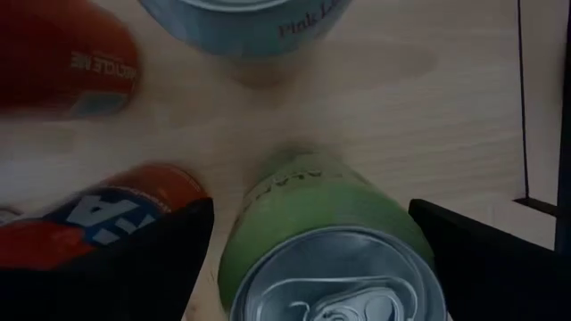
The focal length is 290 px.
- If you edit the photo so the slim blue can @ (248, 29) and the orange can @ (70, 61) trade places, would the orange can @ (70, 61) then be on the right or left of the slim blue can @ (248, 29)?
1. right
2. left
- 1. right
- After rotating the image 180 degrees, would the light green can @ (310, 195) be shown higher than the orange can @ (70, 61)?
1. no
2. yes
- 2. yes
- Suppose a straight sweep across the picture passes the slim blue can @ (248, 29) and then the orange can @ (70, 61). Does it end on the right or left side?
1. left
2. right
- 1. left
